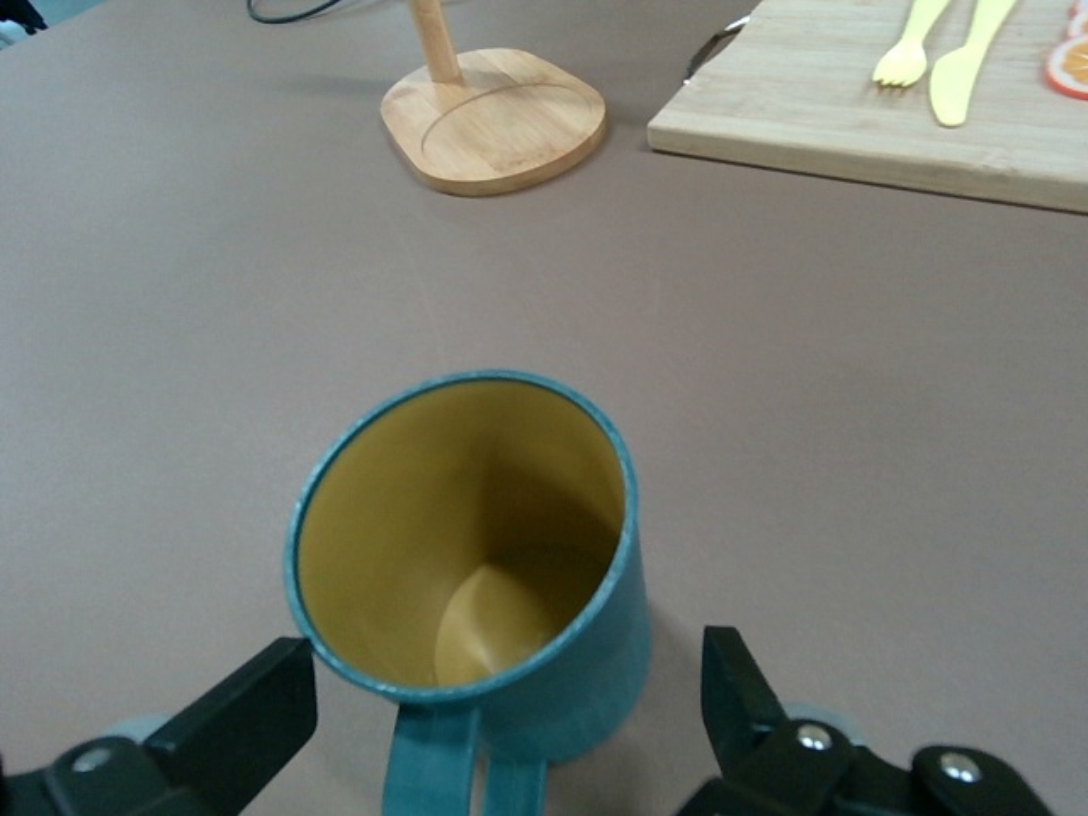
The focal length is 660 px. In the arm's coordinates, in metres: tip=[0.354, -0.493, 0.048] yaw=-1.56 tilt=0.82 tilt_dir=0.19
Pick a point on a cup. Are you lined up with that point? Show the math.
Cup: at (463, 560)
Going straight down, the gripper lands at: (553, 729)
Error right in the image ≈ -0.028 m
Error up in the image ≈ 0.053 m
Image right, in the arm's axes = (cos(yaw), sin(yaw)) = (cos(-1.56), sin(-1.56)) = (0.011, -1.000)
Image up, in the arm's axes = (-sin(yaw), cos(yaw)) = (1.000, 0.011)
Move = error right * image right + error up * image up = -0.028 * (0.011, -1.000) + 0.053 * (1.000, 0.011) = (0.053, 0.029) m
Target = tip + move = (0.354, -0.493) + (0.053, 0.029) = (0.407, -0.464) m
Distance to move = sqrt(0.053^2 + 0.029^2) = 0.060 m
Lined up (within 0.02 m)? 0.060 >= 0.02, so no
